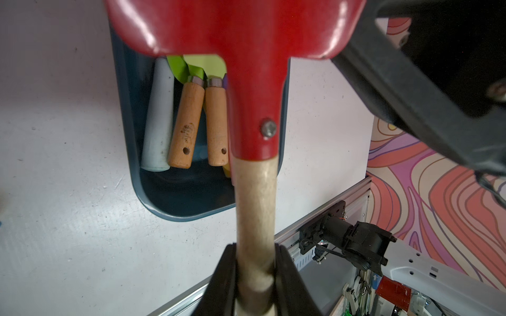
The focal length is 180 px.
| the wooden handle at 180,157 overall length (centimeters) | 7.9 |
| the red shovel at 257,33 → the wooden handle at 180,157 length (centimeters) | 13.8 |
